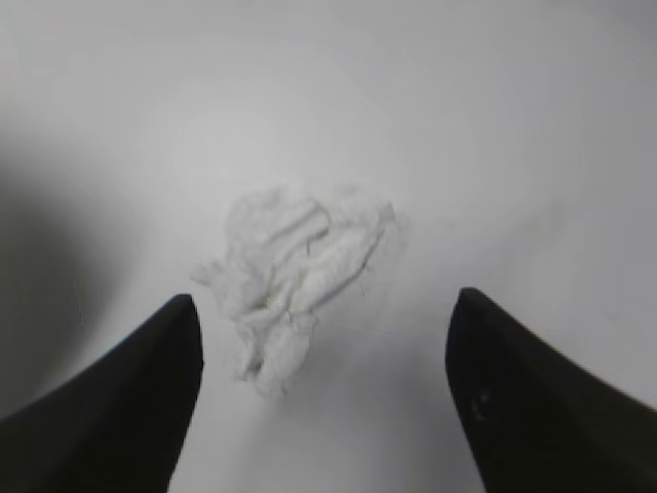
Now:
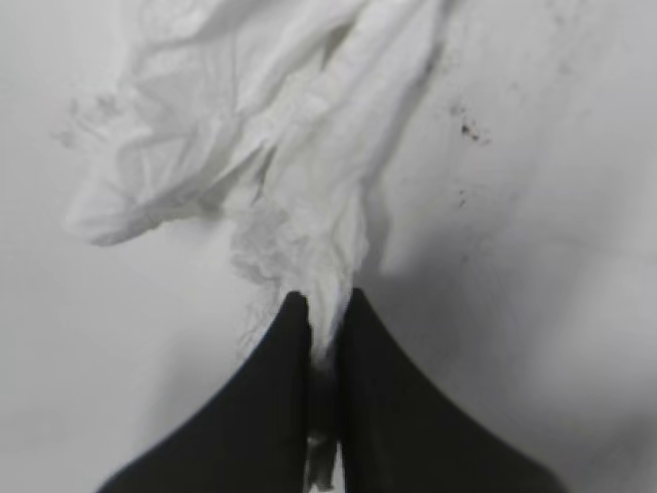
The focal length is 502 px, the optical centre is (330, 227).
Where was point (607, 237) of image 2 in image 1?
[431, 314]
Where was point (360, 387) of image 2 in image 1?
on the gripper
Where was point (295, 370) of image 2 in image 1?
on the gripper
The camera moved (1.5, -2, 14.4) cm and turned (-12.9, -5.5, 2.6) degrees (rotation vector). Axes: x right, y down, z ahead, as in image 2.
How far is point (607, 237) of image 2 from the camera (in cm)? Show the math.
Match in image 1: (431, 314)
Lens distortion: small
Corrected for the turn = (431, 314) rotated by (12.9, 5.5, -2.6) degrees = (482, 195)
Shift in x = 482 - 607 = -125 px
Pixels from centre = 482 - 330 = 152 px
Depth = (focal length · move right - pixels from centre · move ahead) / shift = (502 · 1.5 - 152 · 14.4) / (-125) = (753 - 2188.8) / (-125) = -1435.8 / (-125) = 11.5 cm
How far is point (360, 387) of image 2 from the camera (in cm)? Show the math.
Match in image 1: it moves with the camera, so can't triangulate
Depth by eye ≈ 8.0 cm
